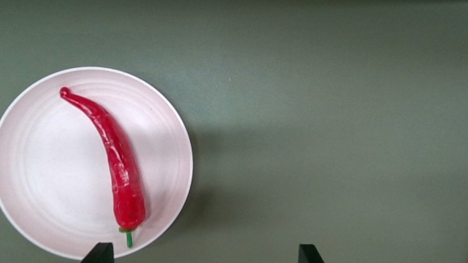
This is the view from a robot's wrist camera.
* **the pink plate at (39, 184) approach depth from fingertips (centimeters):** 16
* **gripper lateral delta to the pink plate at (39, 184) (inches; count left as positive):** +7
